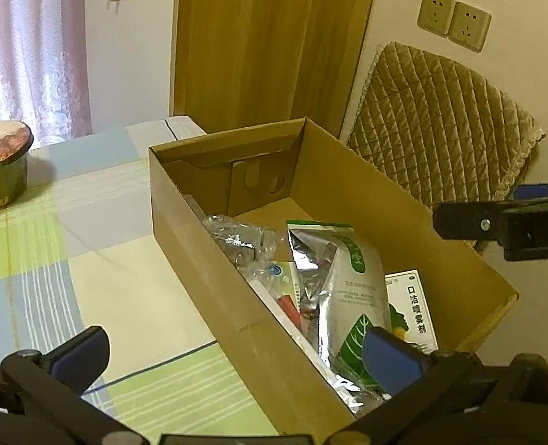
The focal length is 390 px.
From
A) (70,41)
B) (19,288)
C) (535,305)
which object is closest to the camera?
(19,288)

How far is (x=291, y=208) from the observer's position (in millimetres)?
549

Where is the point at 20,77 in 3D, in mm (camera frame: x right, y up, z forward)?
(-910, 545, 1130)

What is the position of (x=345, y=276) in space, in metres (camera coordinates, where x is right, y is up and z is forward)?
(0.063, -0.046, 0.335)

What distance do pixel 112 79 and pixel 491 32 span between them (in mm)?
960

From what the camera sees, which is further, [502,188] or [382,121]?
[382,121]

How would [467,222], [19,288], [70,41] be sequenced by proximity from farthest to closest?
[70,41] > [19,288] > [467,222]

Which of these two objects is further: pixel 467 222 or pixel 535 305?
pixel 535 305

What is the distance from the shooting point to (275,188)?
53.7cm

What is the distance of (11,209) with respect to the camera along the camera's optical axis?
452mm

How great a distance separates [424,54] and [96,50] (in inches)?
37.58

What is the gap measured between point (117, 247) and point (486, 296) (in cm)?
40.9

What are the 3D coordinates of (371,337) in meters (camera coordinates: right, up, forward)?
(0.034, -0.039, 0.128)

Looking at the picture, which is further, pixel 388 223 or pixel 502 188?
pixel 502 188

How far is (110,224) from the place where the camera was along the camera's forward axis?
46.8cm

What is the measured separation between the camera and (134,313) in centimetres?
37.7

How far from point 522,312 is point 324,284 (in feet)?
2.229

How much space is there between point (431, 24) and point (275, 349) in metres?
0.786

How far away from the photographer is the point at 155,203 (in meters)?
0.418

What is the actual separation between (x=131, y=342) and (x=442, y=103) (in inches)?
28.11

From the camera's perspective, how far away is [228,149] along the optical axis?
17.35 inches

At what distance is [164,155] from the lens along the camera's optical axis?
395 mm

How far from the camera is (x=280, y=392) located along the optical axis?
0.274 m
